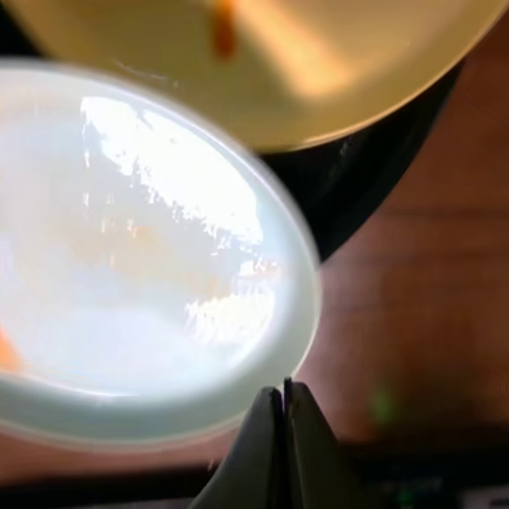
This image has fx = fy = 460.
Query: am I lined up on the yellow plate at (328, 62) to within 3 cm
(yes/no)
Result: No.
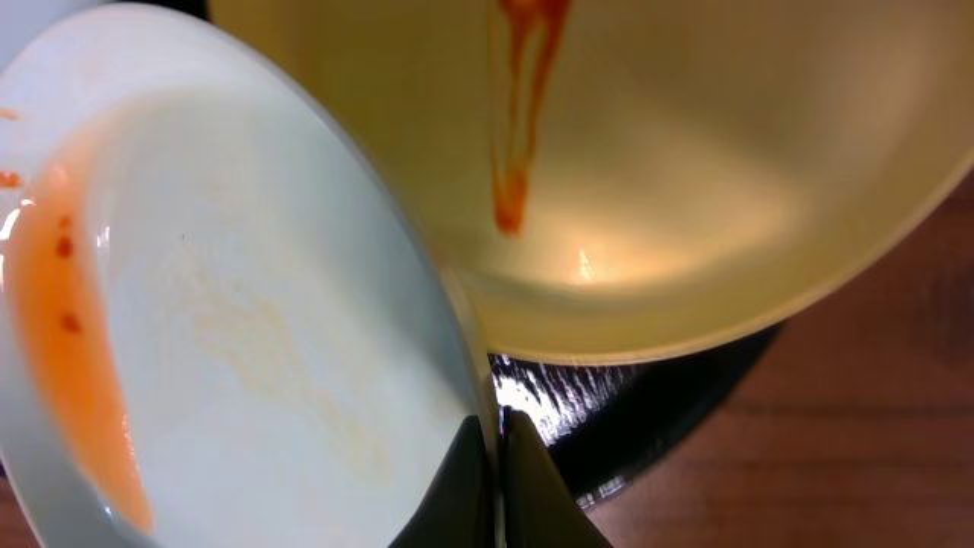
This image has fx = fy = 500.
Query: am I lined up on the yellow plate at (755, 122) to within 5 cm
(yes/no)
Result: No.
